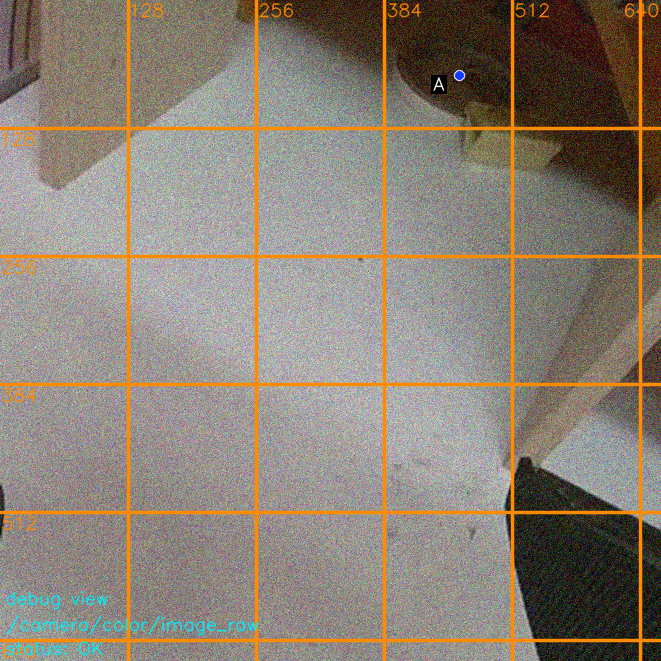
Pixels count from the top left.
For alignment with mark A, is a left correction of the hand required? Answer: No
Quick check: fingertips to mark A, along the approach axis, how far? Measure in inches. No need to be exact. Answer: Around 16 inches
